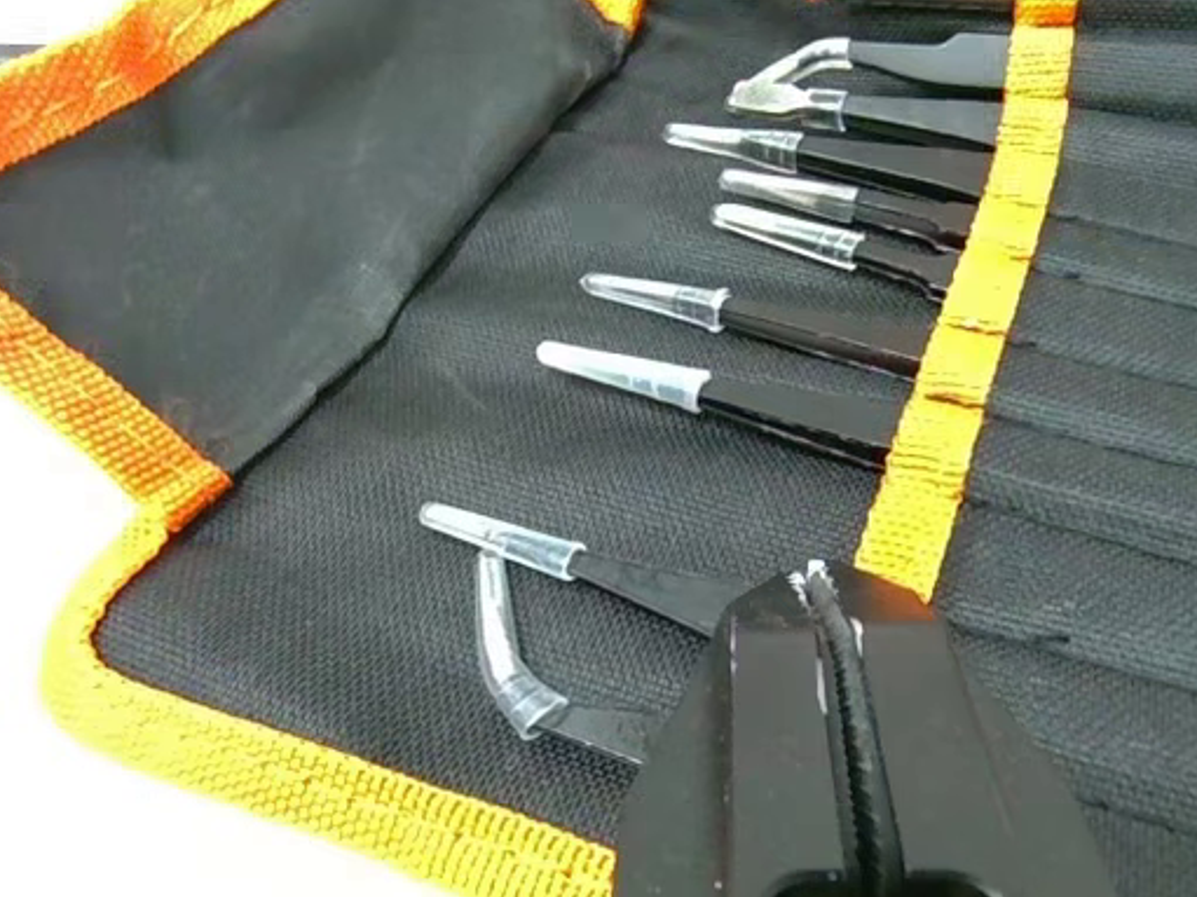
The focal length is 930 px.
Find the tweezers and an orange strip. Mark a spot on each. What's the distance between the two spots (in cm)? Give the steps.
Tweezers: pixel (938, 172), depth: about 14.7 cm
Orange strip: pixel (43, 97), depth: about 12.8 cm
Gap across the image: about 12.9 cm
Depth gap = 14.7 - 12.8 = 1.9 cm
Straight-line distance = sqrt(gap across the image^2 + depth gap^2) = sqrt(12.9^2 + 1.9^2) = 13.0 cm
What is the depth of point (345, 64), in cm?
15.1
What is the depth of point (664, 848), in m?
0.061
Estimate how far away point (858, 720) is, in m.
0.071
